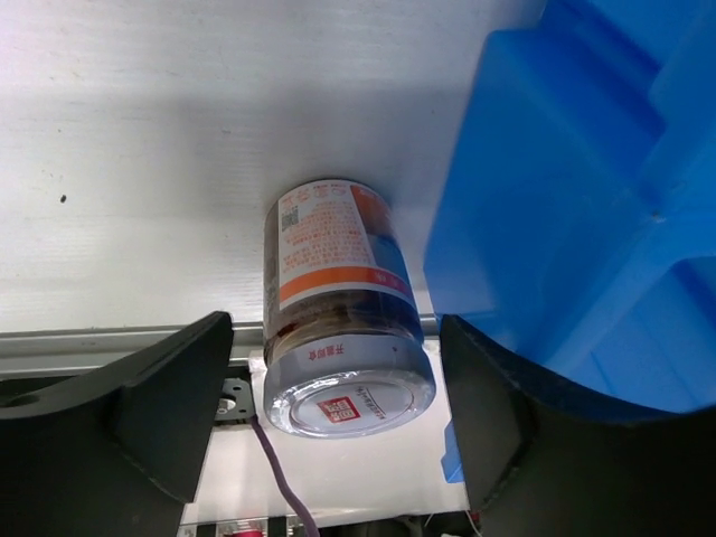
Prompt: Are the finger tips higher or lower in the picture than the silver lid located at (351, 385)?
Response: higher

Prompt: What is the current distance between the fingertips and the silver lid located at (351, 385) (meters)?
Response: 0.024 m

